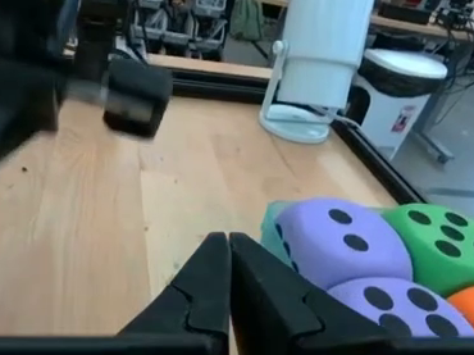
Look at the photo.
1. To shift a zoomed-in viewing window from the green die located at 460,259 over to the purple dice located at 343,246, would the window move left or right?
left
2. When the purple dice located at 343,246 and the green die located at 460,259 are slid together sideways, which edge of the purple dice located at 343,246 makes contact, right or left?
right
